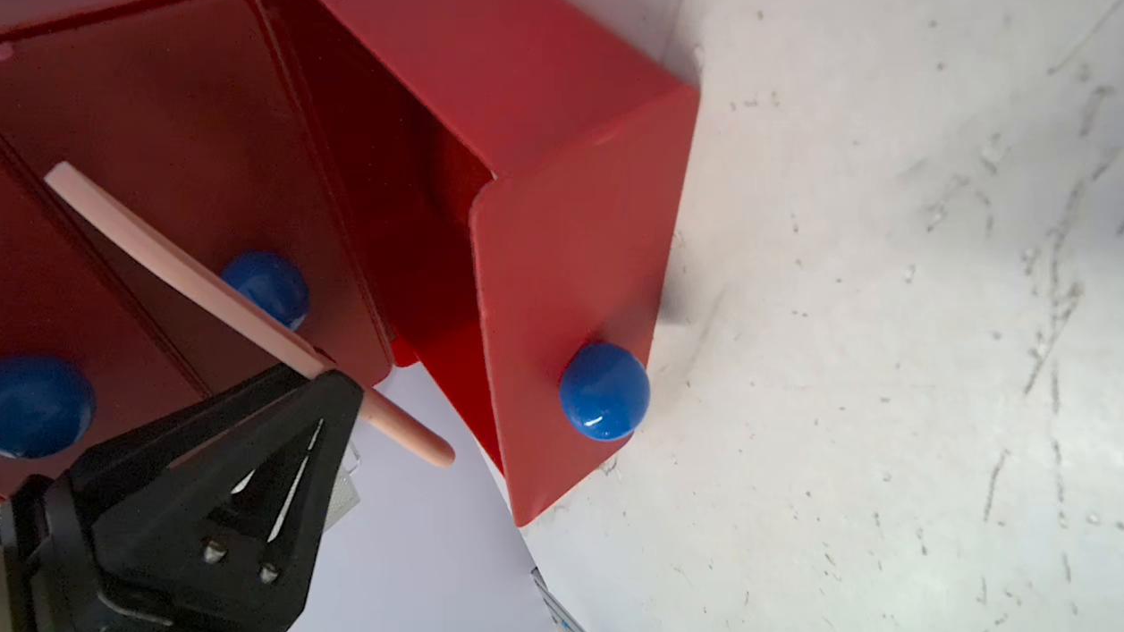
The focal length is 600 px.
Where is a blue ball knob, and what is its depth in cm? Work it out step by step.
Location: (602, 387)
Edge pixels: (573, 360), (638, 425)
Apparent size = √((638 - 573)² + (425 - 360)²) = 92 px
True size ≈ 2.9 cm
Depth = focal length × true size / apparent size = 600 × 2.9 / 92 = 18.9 cm
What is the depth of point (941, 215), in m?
0.118
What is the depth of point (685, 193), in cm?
17.9
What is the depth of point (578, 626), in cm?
67.2
